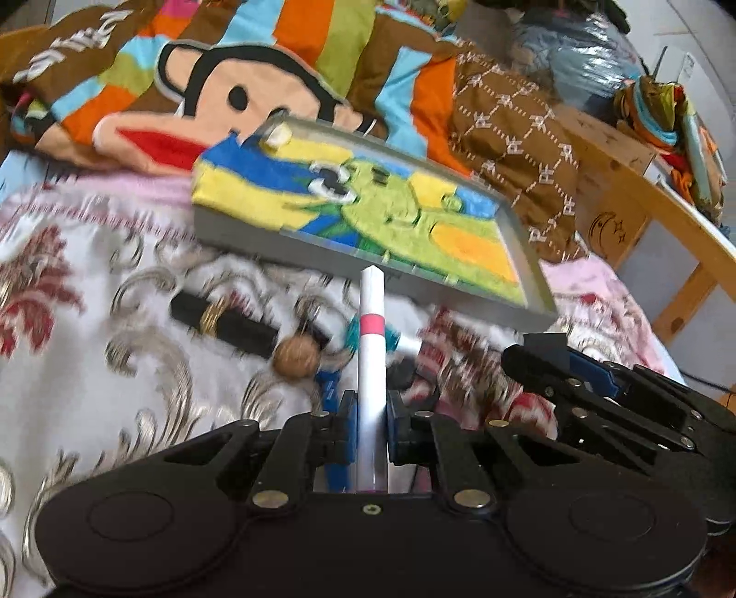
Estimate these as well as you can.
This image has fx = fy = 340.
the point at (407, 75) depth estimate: 51 cm.
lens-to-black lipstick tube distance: 21 cm.
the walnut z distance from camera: 21 cm.
